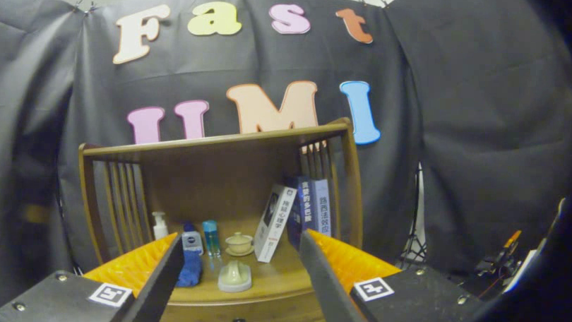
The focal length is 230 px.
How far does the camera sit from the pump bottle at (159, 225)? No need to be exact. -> Approximately 60 cm.
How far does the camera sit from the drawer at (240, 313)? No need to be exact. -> Approximately 37 cm.
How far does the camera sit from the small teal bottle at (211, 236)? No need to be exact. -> Approximately 62 cm.
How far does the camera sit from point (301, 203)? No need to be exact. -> Approximately 60 cm.
